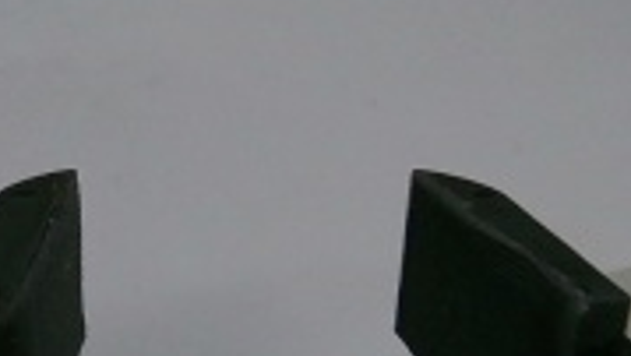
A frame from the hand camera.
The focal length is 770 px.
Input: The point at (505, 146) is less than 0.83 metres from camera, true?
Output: yes
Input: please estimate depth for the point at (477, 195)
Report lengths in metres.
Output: 0.109
